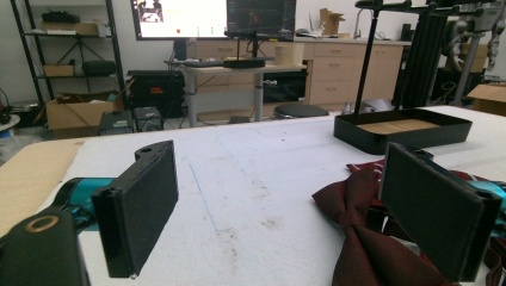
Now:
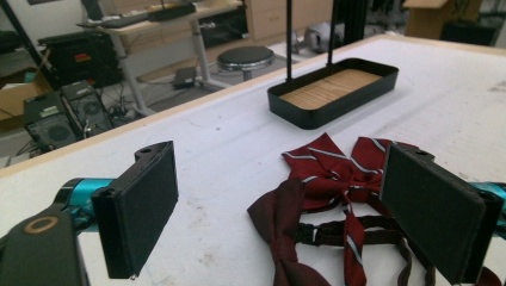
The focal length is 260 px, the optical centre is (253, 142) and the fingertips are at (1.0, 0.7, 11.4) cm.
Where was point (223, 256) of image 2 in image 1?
[286, 225]
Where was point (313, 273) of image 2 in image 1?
[389, 239]
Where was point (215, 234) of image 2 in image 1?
[278, 208]
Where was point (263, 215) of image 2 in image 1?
[331, 195]
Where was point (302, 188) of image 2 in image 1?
[376, 177]
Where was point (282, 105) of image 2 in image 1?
[348, 129]
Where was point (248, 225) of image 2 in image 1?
[312, 208]
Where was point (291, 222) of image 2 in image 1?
[364, 200]
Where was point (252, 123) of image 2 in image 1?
[316, 141]
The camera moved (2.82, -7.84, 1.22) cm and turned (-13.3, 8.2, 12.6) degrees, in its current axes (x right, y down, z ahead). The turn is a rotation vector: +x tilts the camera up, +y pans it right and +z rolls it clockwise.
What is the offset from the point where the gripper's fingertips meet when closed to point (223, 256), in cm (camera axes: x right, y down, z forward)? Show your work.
Match in image 1: (286, 225)
Lens distortion: small
Corrected for the turn = (286, 225) rotated by (13.3, -8.2, -12.6) degrees = (258, 157)
Disparity in y = 157 − 256 = -99 px
Pixels from centre = 157 − 142 = 15 px
Depth = (focal length × move down − pixels from centre × move ahead) ÷ disparity = (260 × (-7.84) − 15 × 1.22) ÷ (-99) = (-2038.4 − 18.3) ÷ (-99) = -2056.7 ÷ (-99) = 20.8 cm
Right of the camera = (x − centre x) × depth ÷ focal length = (223 − 253) × 20.8 ÷ 260 = -2.4 cm
Down from the camera = (y − centre y) × depth ÷ focal length = (256 − 142) × 20.8 ÷ 260 = 9.1 cm
Offset = (right, down, depth) − fingertips = (-2.4, 9.1, 20.8) − (1.0, 0.7, 11.4) = (-3.4, 8.4, 9.4) cm
Is that point where the fingertips would close? no
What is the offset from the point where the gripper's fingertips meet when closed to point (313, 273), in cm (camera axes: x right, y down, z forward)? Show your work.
Match in image 1: (389, 239)
Lens distortion: small
Corrected for the turn = (389, 239) rotated by (13.3, -8.2, -12.6) degrees = (350, 147)
Disparity in y = 147 − 273 = -126 px
Pixels from centre = 147 − 142 = 5 px
Depth = (focal length × move down − pixels from centre × move ahead) ÷ disparity = (260 × (-7.84) − 5 × 1.22) ÷ (-126) = (-2038.4 − 6.1) ÷ (-126) = -2044.5 ÷ (-126) = 16.2 cm
Right of the camera = (x − centre x) × depth ÷ focal length = (313 − 253) × 16.2 ÷ 260 = 3.7 cm
Down from the camera = (y − centre y) × depth ÷ focal length = (273 − 142) × 16.2 ÷ 260 = 8.2 cm
Offset = (right, down, depth) − fingertips = (3.7, 8.2, 16.2) − (1.0, 0.7, 11.4) = (2.7, 7.5, 4.8) cm
Is that point where the fingertips would close? no
